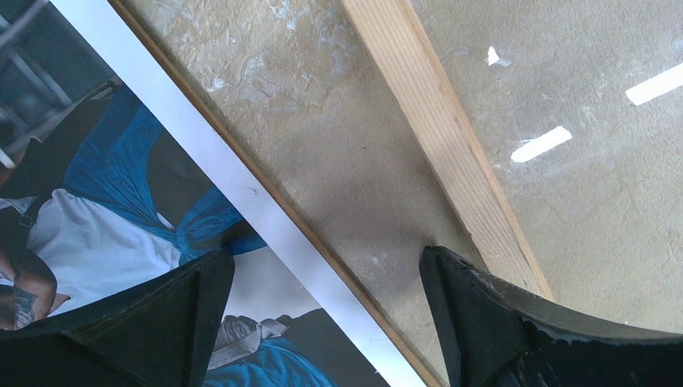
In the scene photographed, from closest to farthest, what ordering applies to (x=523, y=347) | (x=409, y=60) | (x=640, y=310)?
(x=523, y=347) < (x=409, y=60) < (x=640, y=310)

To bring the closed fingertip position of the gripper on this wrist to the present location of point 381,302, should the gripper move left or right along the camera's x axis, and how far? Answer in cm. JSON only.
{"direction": "right", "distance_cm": 2.4}

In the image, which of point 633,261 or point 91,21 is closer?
point 91,21

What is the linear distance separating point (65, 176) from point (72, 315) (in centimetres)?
8.8

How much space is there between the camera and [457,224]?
0.480 feet

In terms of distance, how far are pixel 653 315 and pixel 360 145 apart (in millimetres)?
159

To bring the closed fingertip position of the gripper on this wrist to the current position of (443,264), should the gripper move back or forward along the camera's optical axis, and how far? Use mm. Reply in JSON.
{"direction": "back", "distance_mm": 19}

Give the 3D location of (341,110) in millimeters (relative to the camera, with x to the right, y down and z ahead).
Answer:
(-2, -33, 131)

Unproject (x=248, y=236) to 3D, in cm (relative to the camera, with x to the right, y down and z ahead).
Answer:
(-4.2, 1.7, 14.7)

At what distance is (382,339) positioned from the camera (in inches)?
6.46

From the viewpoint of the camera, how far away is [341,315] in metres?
0.160

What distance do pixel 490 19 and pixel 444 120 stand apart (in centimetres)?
3.7

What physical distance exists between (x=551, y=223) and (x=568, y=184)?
1.8 cm

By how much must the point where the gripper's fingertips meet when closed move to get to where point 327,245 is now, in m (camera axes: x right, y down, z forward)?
(-0.001, -0.004, 0.003)

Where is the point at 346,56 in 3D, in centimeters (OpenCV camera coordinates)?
(0.0, -5.1, 12.4)

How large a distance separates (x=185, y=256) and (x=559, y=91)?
0.165m

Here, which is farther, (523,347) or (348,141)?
(348,141)

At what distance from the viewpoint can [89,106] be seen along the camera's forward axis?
0.129 metres

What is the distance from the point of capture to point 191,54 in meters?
0.125

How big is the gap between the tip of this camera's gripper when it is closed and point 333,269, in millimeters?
8

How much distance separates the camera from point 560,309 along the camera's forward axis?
8.2 cm

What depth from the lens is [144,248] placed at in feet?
0.494

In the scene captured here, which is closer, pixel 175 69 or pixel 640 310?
pixel 175 69

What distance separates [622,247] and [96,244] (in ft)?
0.753

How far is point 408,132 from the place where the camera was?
0.437ft

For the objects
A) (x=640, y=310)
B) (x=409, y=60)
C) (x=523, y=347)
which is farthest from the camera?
(x=640, y=310)

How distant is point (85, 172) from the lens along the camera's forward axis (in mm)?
138
